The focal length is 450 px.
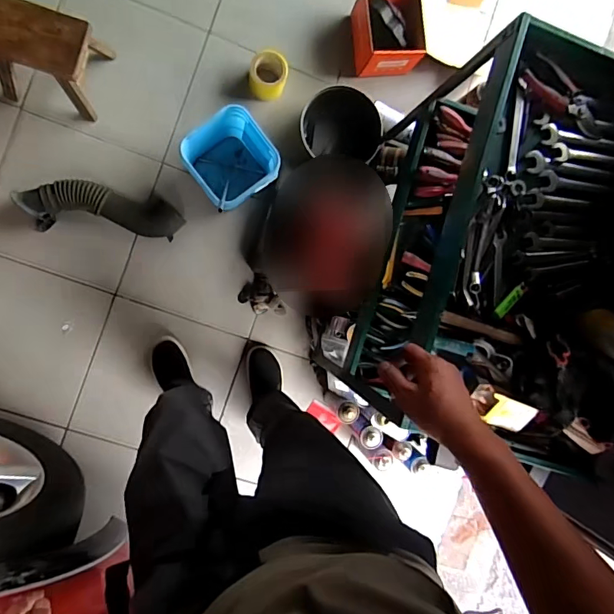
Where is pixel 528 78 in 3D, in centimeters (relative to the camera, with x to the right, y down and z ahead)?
(35.2, -36.6, 72.4)

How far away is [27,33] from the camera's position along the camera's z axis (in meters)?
0.974

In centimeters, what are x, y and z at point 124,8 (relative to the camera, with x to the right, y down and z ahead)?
(-49.3, -80.5, 116.3)

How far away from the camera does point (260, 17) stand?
1.311 metres

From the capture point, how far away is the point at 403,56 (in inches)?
48.04

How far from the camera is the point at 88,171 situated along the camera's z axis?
1173 millimetres

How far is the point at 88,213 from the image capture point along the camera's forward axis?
1.192 m

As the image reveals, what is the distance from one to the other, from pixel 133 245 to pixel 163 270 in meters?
0.108

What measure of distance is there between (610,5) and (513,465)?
1.692 meters

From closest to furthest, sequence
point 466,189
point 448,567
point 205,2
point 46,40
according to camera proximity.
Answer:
point 466,189 < point 46,40 < point 205,2 < point 448,567

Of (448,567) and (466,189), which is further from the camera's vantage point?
(448,567)

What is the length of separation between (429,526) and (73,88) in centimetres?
167.8

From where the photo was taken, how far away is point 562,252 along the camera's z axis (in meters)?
0.755

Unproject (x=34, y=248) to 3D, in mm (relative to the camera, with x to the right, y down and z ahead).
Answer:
(-746, -163, 1193)

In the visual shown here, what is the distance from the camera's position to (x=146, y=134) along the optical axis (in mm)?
1226

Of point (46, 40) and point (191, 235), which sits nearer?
point (46, 40)

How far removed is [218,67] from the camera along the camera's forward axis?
1264mm

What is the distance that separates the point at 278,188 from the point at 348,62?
18.48 inches

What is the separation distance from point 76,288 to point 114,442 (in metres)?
0.455

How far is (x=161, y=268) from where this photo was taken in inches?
50.81

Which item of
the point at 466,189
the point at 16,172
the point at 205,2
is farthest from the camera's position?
the point at 205,2

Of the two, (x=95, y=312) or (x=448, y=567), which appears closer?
(x=95, y=312)

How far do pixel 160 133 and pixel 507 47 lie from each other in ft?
2.980
